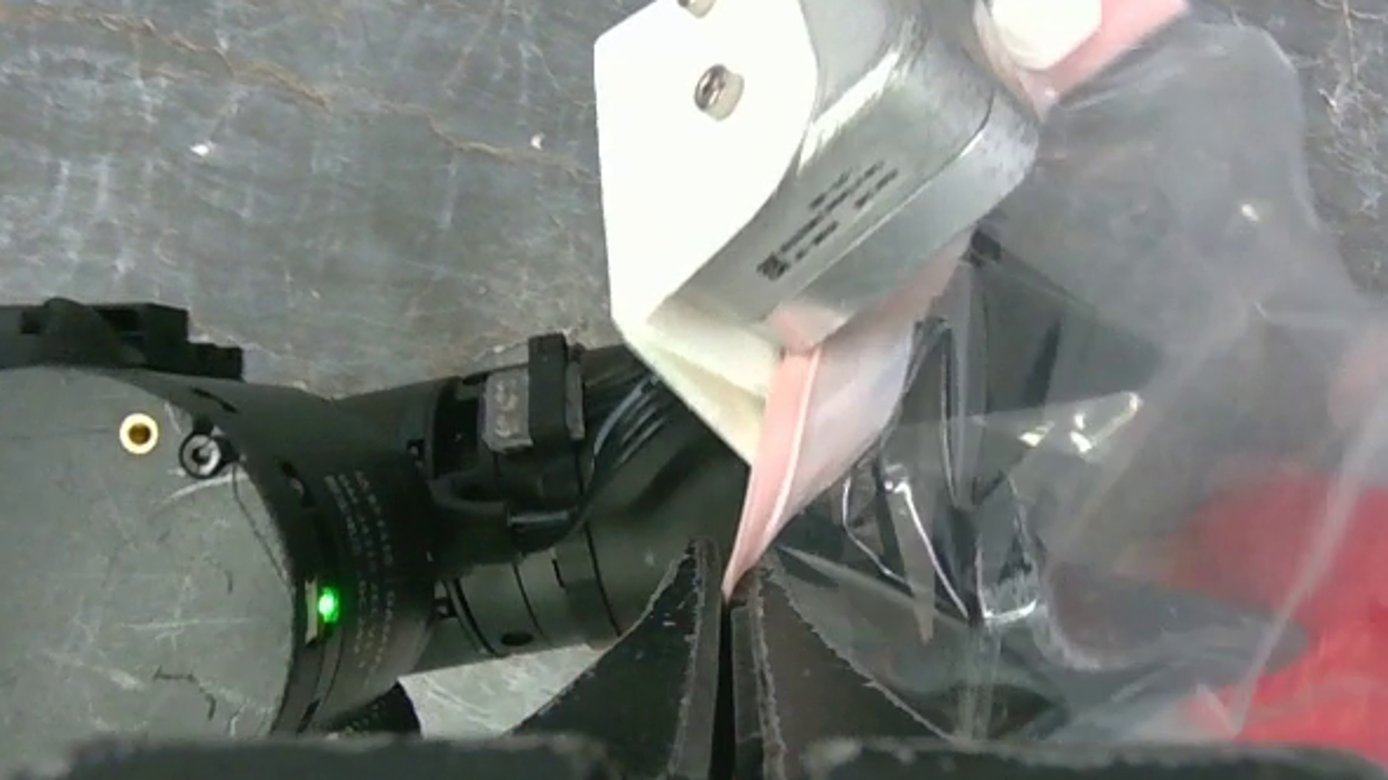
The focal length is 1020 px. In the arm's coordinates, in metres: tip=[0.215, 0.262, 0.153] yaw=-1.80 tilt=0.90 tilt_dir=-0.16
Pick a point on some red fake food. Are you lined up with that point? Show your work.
Red fake food: pixel (1384, 691)
Spot straight below the gripper: (780, 506)
Error right in the picture ~ 0.162 m
Error up in the picture ~ -0.048 m
Picture right, in the arm's axes = (cos(yaw), sin(yaw)) = (cos(-1.80), sin(-1.80)) = (-0.227, -0.974)
Picture up, in the arm's axes = (-sin(yaw), cos(yaw)) = (0.974, -0.227)
Move = error right * picture right + error up * picture up = 0.162 * (-0.227, -0.974) + (-0.048) * (0.974, -0.227) = (-0.084, -0.147) m
Target = tip + move = (0.215, 0.262) + (-0.084, -0.147) = (0.131, 0.115) m
Length of the move = sqrt((-0.084)**2 + (-0.147)**2) = 0.169 m
Lined up (within 0.02 m)? 0.169 >= 0.02, so no
